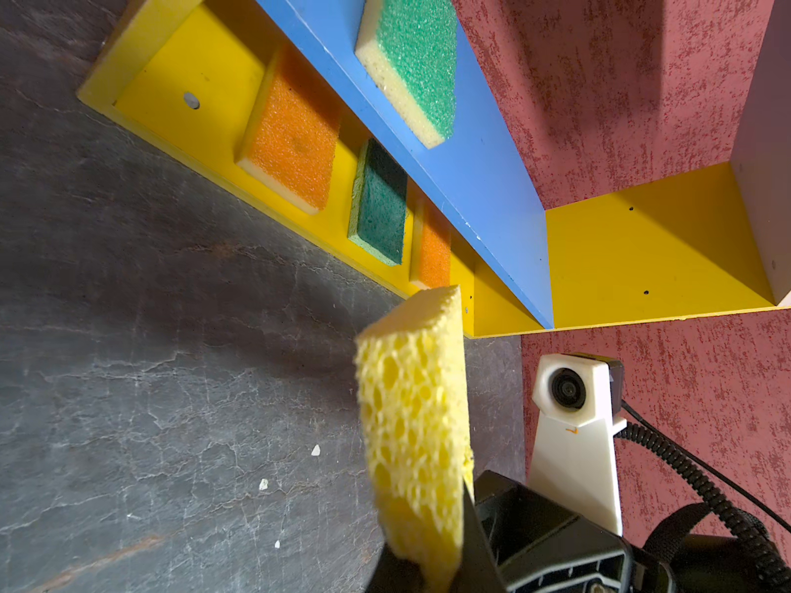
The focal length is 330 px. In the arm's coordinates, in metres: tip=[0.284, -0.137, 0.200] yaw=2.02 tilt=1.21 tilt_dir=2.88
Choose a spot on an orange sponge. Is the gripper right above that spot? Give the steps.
Orange sponge: pixel (288, 145)
Going straight down, the gripper lands at: (133, 453)
Gap right in the picture ≈ 0.040 m
Gap up in the picture ≈ 0.207 m
Picture right, in the arm's axes = (cos(yaw), sin(yaw)) = (cos(2.02), sin(2.02)) = (-0.434, 0.901)
Picture up, in the arm's axes = (-sin(yaw), cos(yaw)) = (-0.901, -0.434)
Move = gap right × picture right + gap up × picture up = 0.040 × (-0.434, 0.901) + 0.207 × (-0.901, -0.434) = (-0.204, -0.054) m
New position = tip + move = (0.284, -0.137) + (-0.204, -0.054) = (0.080, -0.191) m
Distance to move = √((-0.204)² + (-0.054)²) = 0.211 m
Lined up (within 0.02 m)? 0.211 ≥ 0.02, so no
